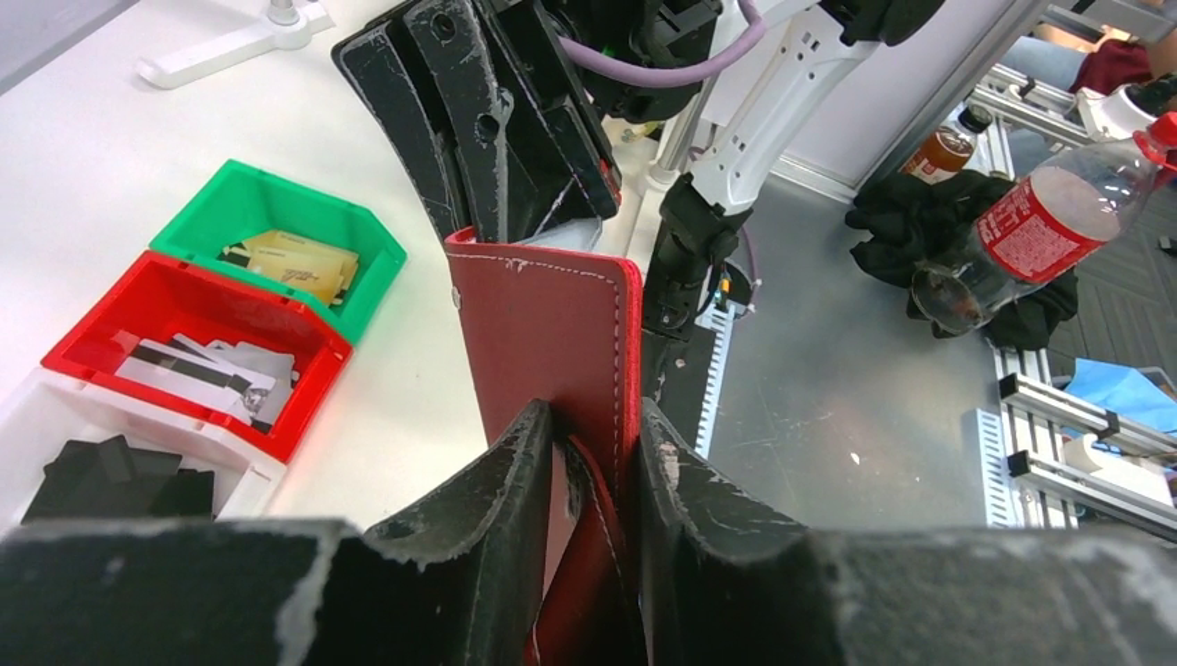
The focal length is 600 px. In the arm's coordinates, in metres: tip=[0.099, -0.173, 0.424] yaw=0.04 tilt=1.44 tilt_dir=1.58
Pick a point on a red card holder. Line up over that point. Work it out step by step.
Red card holder: pixel (548, 326)
Going straight down, the gripper lands at: (590, 409)
Offset right in the picture ≈ -0.015 m
Offset up in the picture ≈ 0.011 m
Picture right, in the arm's axes = (cos(yaw), sin(yaw)) = (cos(0.04), sin(0.04)) = (0.999, 0.040)
Picture up, in the arm's axes = (-sin(yaw), cos(yaw)) = (-0.040, 0.999)
Move = offset right × picture right + offset up × picture up = -0.015 × (0.999, 0.040) + 0.011 × (-0.040, 0.999) = (-0.015, 0.010) m
New position = tip + move = (0.099, -0.173) + (-0.015, 0.010) = (0.084, -0.163) m
Length of the move = √((-0.015)² + 0.010²) = 0.018 m
Lined up to begin with (within 0.02 m)? 0.018 < 0.02, so yes
